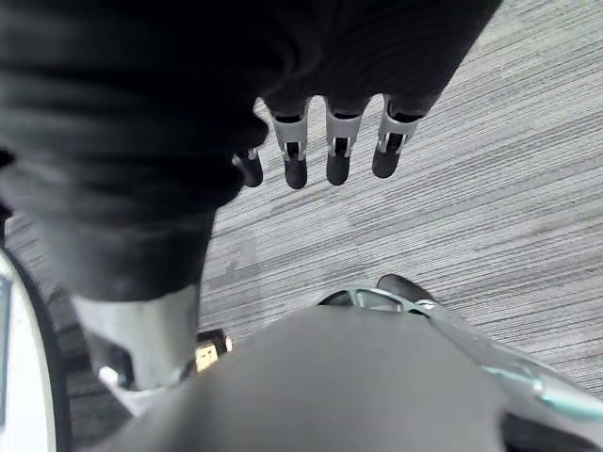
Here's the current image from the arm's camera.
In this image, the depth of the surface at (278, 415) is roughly 9.3 cm.
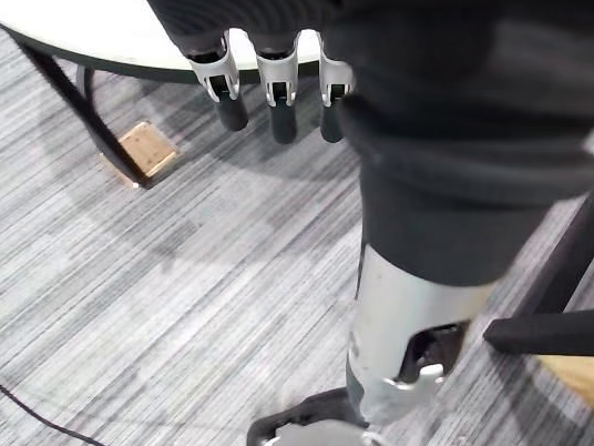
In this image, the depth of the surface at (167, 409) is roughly 54.0 cm.
